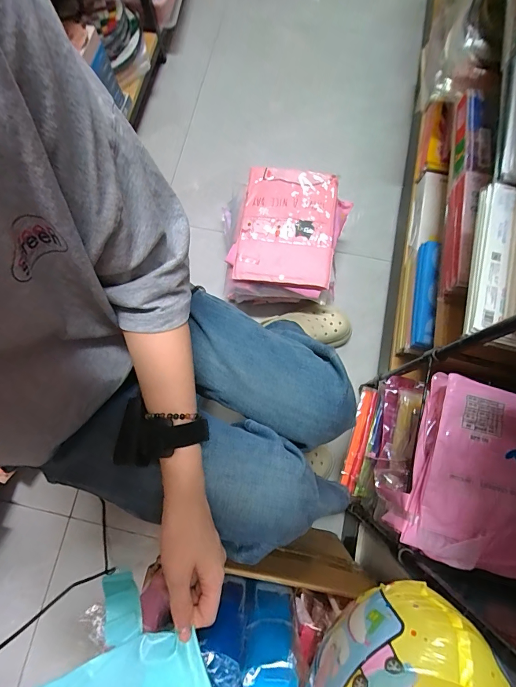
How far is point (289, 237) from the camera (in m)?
0.739
